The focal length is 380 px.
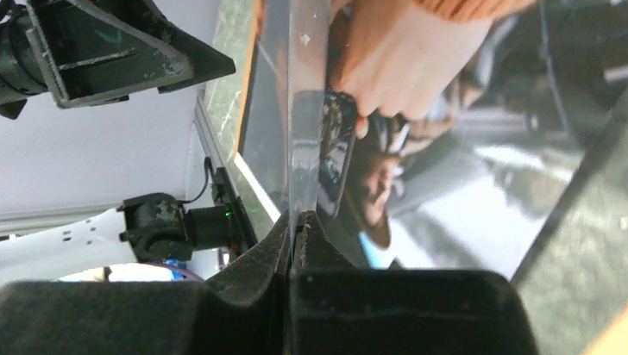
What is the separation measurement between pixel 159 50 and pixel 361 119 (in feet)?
0.498

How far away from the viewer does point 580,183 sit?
162 millimetres

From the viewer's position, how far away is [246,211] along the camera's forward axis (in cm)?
53.7

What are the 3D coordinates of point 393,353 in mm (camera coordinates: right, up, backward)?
(6, -14, -30)

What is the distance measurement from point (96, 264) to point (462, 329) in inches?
20.87

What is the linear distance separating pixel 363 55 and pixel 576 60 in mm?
155

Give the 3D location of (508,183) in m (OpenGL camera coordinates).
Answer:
(0.099, -0.003, -0.190)

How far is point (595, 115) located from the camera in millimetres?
154

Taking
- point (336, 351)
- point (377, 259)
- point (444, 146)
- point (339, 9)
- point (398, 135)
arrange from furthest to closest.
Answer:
1. point (339, 9)
2. point (377, 259)
3. point (398, 135)
4. point (444, 146)
5. point (336, 351)

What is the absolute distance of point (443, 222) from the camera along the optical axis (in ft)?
0.748

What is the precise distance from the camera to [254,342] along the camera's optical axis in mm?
53

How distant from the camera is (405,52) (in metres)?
0.248

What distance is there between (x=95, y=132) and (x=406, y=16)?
0.643 m

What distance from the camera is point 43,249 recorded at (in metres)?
0.445

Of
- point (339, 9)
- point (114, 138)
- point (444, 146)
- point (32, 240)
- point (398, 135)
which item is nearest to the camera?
point (444, 146)

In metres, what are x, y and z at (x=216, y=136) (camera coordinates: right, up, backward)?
(-0.169, 0.071, -0.647)

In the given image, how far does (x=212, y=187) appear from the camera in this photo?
2.011 ft

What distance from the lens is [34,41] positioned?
226 mm

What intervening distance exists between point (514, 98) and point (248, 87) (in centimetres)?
38.0

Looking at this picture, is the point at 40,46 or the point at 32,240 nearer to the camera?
the point at 40,46

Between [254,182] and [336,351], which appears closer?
[336,351]

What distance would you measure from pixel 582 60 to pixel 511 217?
0.078 meters

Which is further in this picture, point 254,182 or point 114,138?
point 114,138
